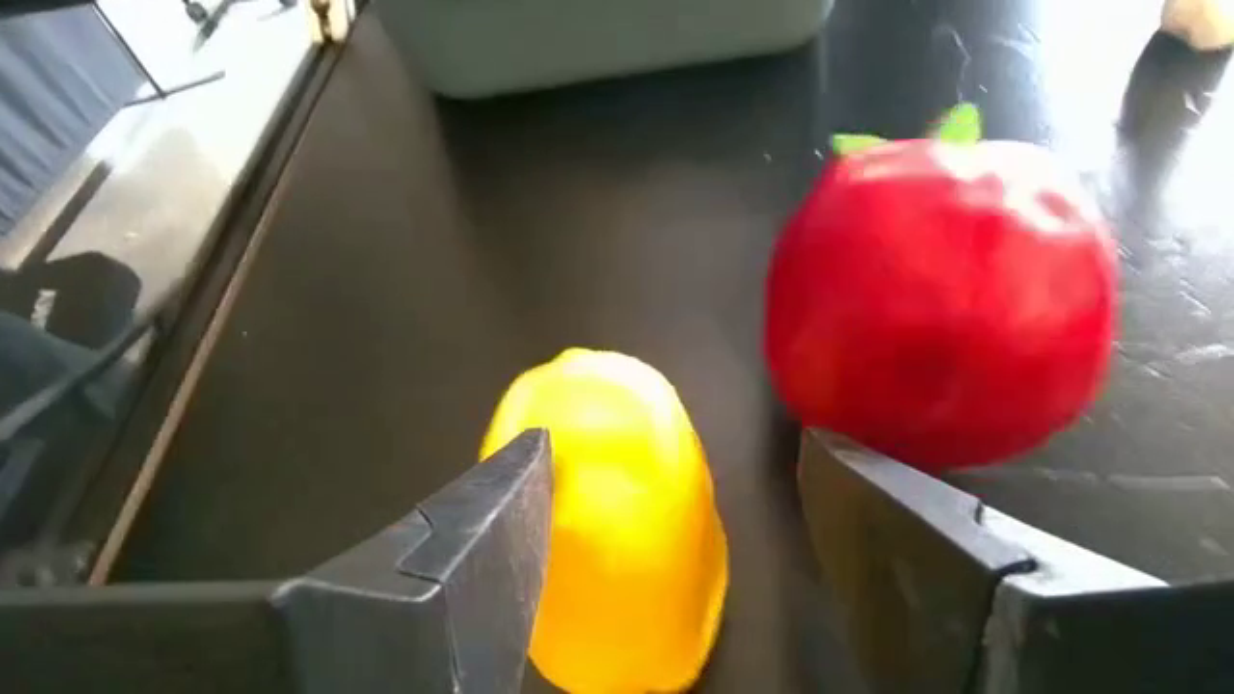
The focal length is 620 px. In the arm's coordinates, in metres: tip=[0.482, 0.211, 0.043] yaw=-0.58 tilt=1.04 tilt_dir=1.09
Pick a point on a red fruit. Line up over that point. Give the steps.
Red fruit: at (941, 305)
Going straight down, the gripper lands at: (690, 467)
Gap right in the picture ≈ 0.043 m
Gap up in the picture ≈ 0.015 m
Picture right, in the arm's axes = (cos(yaw), sin(yaw)) = (cos(-0.58), sin(-0.58)) = (0.836, -0.548)
Picture up, in the arm's axes = (-sin(yaw), cos(yaw)) = (0.548, 0.836)
Move = gap right × picture right + gap up × picture up = 0.043 × (0.836, -0.548) + 0.015 × (0.548, 0.836) = (0.044, -0.011) m
Target = tip + move = (0.482, 0.211) + (0.044, -0.011) = (0.526, 0.200) m
Distance to move = √(0.044² + (-0.011)²) = 0.045 m
Lined up to begin with (within 0.02 m)? 0.045 ≥ 0.02, so no
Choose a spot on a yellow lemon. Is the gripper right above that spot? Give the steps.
Yellow lemon: at (614, 517)
Going straight down, the gripper lands at: (690, 467)
Gap right in the picture ≈ -0.014 m
Gap up in the picture ≈ -0.010 m
Picture right, in the arm's axes = (cos(yaw), sin(yaw)) = (cos(-0.58), sin(-0.58)) = (0.836, -0.548)
Picture up, in the arm's axes = (-sin(yaw), cos(yaw)) = (0.548, 0.836)
Move = gap right × picture right + gap up × picture up = -0.014 × (0.836, -0.548) + (-0.010) × (0.548, 0.836) = (-0.017, -0.001) m
Target = tip + move = (0.482, 0.211) + (-0.017, -0.001) = (0.465, 0.210) m
Distance to move = √((-0.017)² + (-0.001)²) = 0.017 m
Lined up (within 0.02 m)? 0.017 < 0.02, so yes
